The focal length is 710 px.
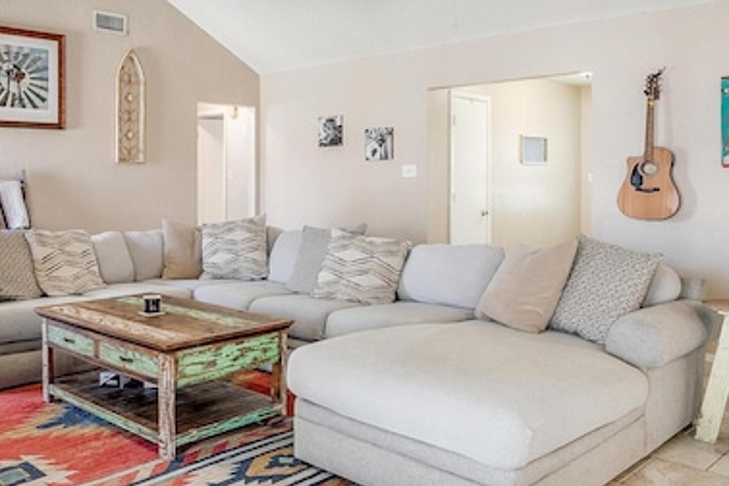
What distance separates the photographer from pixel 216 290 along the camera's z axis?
4650 mm

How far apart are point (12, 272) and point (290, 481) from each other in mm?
2434

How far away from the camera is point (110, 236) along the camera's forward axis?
4990mm

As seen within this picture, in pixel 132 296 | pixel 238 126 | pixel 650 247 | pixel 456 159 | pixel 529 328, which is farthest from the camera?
pixel 238 126

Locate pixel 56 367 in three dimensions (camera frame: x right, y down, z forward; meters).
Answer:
(-1.70, 0.69, 3.82)

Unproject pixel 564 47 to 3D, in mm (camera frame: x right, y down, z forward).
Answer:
(1479, -1465, 5312)

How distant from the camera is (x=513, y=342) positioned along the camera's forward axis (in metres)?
2.99

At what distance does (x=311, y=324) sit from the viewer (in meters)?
4.06

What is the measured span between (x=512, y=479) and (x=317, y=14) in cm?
486

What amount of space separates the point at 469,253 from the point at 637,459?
1554mm

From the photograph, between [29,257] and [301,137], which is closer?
[29,257]

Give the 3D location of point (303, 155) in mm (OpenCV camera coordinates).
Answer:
(-629, -903, 7158)

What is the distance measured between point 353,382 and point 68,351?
1.68 metres

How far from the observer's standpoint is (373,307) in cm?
413

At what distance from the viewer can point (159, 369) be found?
9.47 ft

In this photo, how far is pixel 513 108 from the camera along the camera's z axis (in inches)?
296

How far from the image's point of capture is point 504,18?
546 centimetres

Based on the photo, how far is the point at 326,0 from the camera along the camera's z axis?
232 inches

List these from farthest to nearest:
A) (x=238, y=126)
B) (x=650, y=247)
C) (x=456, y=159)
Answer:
1. (x=238, y=126)
2. (x=456, y=159)
3. (x=650, y=247)

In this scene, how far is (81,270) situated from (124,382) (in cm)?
120

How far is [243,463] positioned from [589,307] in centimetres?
165

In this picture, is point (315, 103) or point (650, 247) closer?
point (650, 247)

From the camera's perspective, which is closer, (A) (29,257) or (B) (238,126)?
(A) (29,257)
